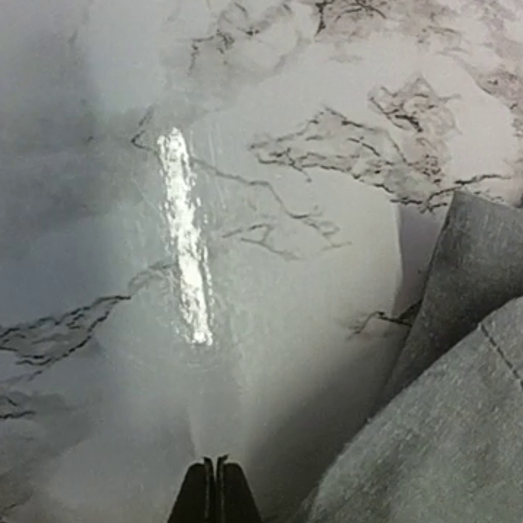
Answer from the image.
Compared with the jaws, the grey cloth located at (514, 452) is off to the right.
